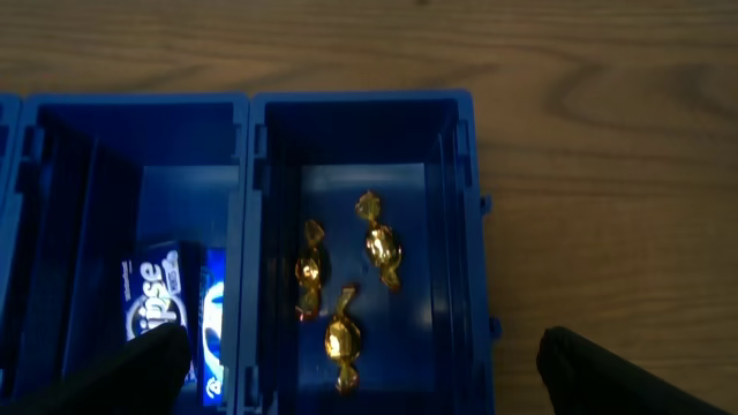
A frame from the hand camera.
whats the distance gripper tips -> the blue-and-white wrapped candy at pixel (173, 311)
Roughly is fine.

I estimate 148 millimetres.

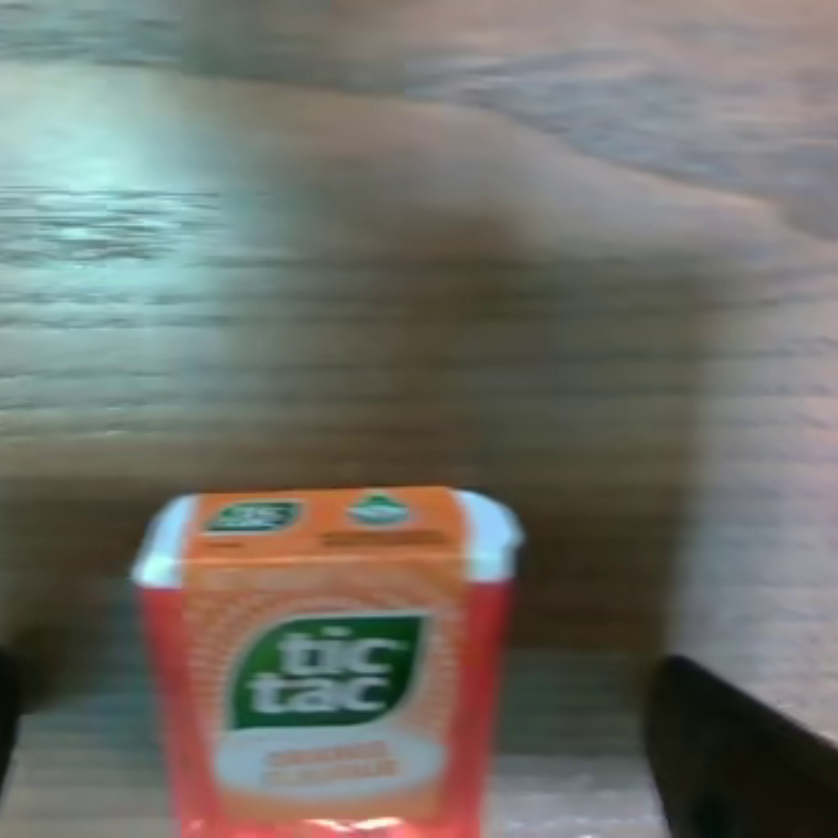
whats the distance gripper tips -> the orange mint box at pixel (329, 664)
Roughly is fine.

I estimate 19 millimetres.

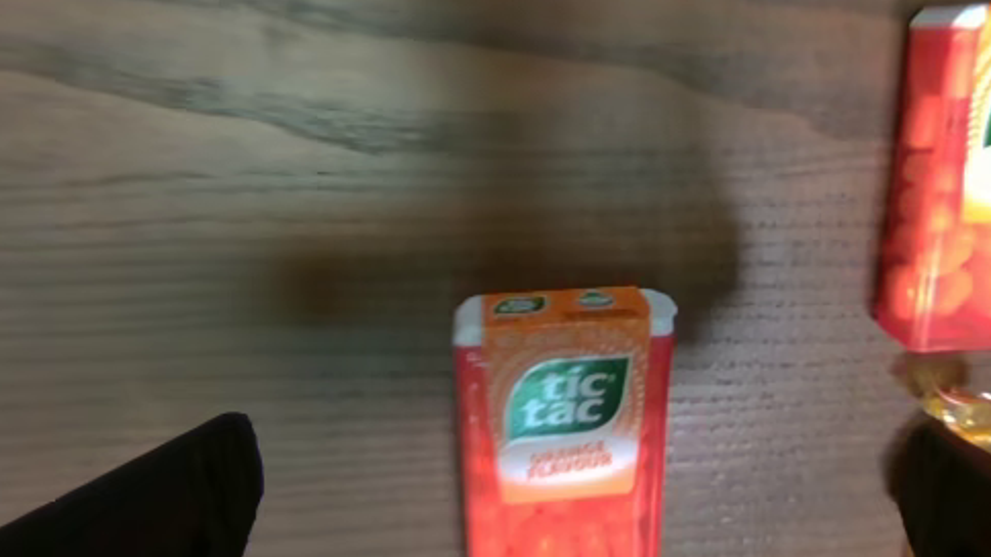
whats the distance gripper tips -> the gold candy at pixel (969, 404)
Roughly is fine.

I estimate 95 millimetres.

